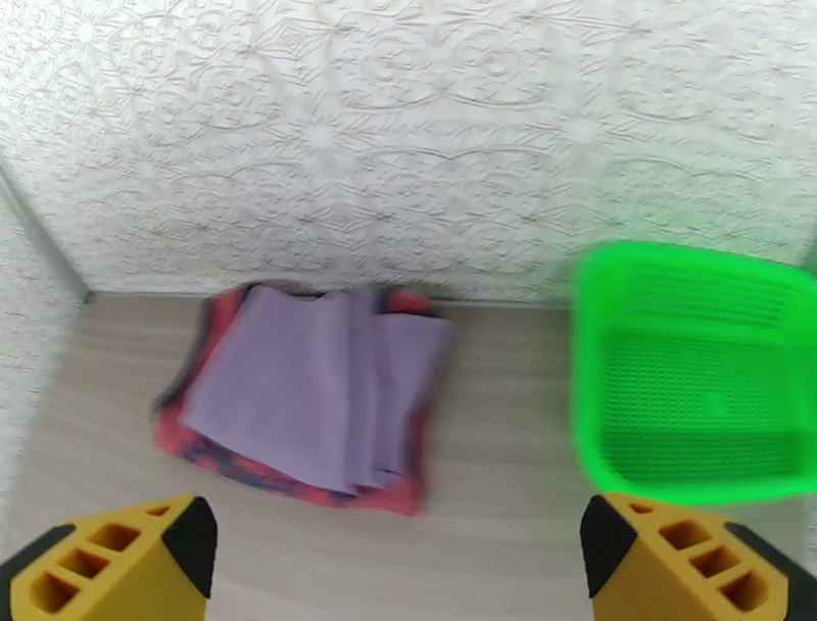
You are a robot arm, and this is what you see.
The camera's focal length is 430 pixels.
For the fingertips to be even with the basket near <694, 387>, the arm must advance 242 mm.
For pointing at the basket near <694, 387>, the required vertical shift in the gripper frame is down.
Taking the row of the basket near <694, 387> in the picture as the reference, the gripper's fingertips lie below it.
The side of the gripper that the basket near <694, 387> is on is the right.
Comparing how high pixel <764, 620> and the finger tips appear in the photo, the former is lower.
